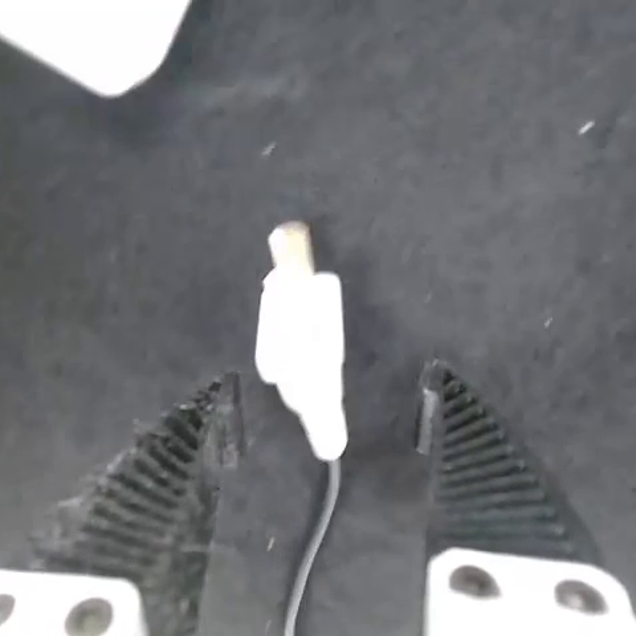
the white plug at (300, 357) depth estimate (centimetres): 11.7
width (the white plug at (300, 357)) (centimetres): 1.7
